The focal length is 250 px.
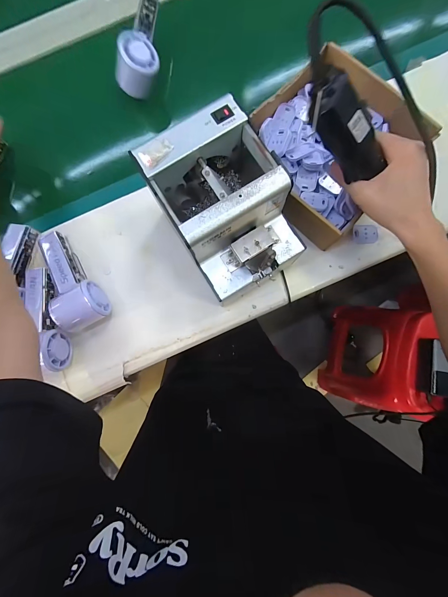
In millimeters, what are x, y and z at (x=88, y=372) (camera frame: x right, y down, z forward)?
(-203, 110, 375)

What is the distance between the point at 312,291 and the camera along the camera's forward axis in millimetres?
390

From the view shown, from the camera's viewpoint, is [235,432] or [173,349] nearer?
[173,349]

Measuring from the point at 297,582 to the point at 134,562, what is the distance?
26.7 centimetres

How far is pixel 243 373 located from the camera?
1.496 feet

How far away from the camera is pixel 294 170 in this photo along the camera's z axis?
1.210 feet

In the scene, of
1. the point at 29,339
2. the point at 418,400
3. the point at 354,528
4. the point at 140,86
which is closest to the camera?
the point at 29,339

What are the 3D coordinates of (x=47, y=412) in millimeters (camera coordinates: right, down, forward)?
(-150, 97, 213)

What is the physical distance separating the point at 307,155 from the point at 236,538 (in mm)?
559

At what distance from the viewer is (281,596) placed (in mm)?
322

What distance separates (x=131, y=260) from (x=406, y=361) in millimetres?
706

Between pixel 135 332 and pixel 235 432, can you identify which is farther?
pixel 235 432

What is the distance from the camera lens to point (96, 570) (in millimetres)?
168

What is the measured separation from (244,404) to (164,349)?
178 mm

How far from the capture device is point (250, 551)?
1.166 ft

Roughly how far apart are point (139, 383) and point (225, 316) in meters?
0.866

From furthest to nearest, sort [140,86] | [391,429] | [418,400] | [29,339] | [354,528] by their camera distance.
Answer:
[391,429] > [418,400] > [140,86] > [354,528] > [29,339]

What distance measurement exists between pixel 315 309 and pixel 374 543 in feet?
2.774

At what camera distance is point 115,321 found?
38.3 centimetres

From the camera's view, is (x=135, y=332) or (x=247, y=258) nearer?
(x=247, y=258)

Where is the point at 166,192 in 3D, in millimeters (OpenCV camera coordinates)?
(-66, -122, 291)

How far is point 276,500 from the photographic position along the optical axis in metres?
0.377

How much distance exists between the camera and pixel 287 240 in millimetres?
309
